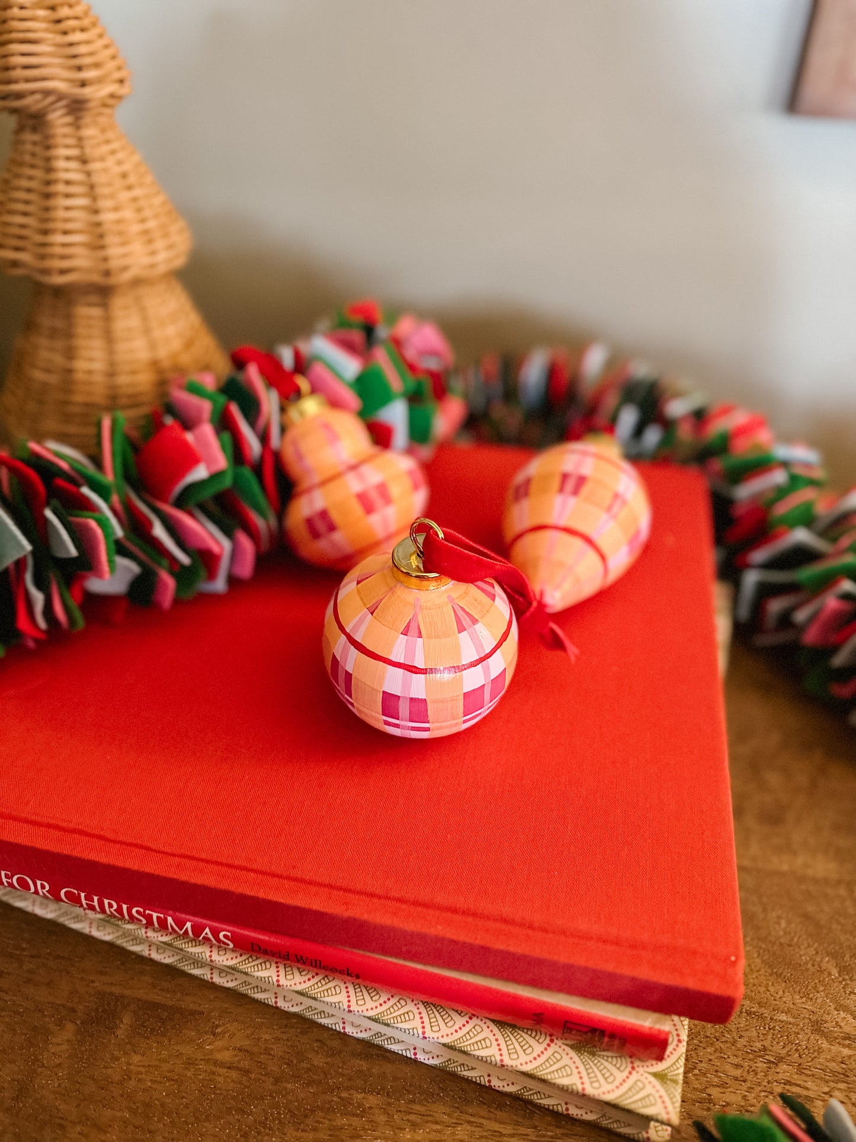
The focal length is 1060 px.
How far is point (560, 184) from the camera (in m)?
0.54
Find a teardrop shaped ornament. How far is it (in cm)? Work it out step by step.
Location: (576, 520)
Edge pixels: (545, 609), (600, 438)
Size in the image = sqrt((600 - 545)**2 + (609 - 438)**2) = 180 px
Real size ~ 7.2 cm
Depth = focal length * real size / size in the image = 1060 * 7.2 / 180 = 42.4 cm
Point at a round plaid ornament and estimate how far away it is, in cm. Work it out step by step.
Location: (419, 645)
Edge pixels: (337, 591), (501, 696)
Size in the image = sqrt((501 - 337)**2 + (696 - 591)**2) = 195 px
Real size ~ 6.5 cm
Depth = focal length * real size / size in the image = 1060 * 6.5 / 195 = 35.3 cm
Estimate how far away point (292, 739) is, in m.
0.38
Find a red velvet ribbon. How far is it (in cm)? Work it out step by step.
Location: (497, 569)
Edge pixels: (426, 531), (576, 648)
Size in the image = sqrt((576 - 426)**2 + (648 - 531)**2) = 190 px
Real size ~ 6.4 cm
Depth = focal length * real size / size in the image = 1060 * 6.4 / 190 = 35.7 cm
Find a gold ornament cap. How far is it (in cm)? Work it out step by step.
Location: (414, 559)
Edge pixels: (416, 520), (418, 589)
Size in the image = sqrt((418 - 416)**2 + (589 - 520)**2) = 69 px
Real size ~ 2.3 cm
Depth = focal length * real size / size in the image = 1060 * 2.3 / 69 = 35.3 cm
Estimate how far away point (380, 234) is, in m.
0.58
